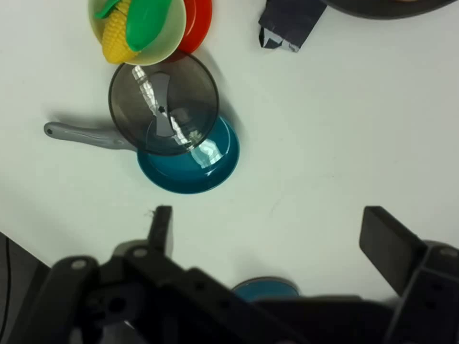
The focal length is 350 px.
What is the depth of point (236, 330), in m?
0.07
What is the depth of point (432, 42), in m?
0.37
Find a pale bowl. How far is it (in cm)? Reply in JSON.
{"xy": [178, 29], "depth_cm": 30.2}
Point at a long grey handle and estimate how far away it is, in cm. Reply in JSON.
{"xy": [87, 135], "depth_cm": 38.3}
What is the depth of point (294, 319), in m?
0.09
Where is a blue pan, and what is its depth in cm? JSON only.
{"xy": [187, 178], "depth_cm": 44.3}
